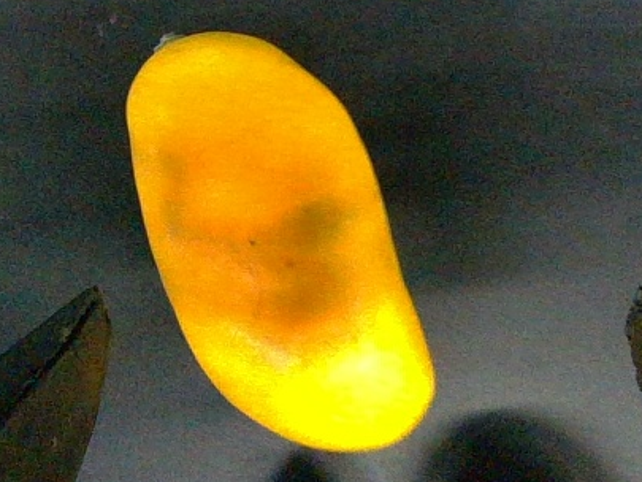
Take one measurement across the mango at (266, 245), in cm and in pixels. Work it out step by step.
Physical size ≈ 5.8 cm
Edges: (162, 278), (383, 210)
Apparent size = sqrt((383 - 162)^2 + (278 - 210)^2) = 231 px
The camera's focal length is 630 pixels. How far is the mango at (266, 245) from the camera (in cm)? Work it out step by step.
Depth = focal length * physical size / apparent size = 630 * 5.8 / 231 = 15.8 cm
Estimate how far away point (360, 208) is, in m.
0.16
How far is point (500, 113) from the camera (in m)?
0.21
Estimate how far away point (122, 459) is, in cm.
19.4
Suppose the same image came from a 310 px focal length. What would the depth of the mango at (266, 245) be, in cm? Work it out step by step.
Depth = focal length * physical size / apparent size = 310 * 5.8 / 231 = 7.8 cm
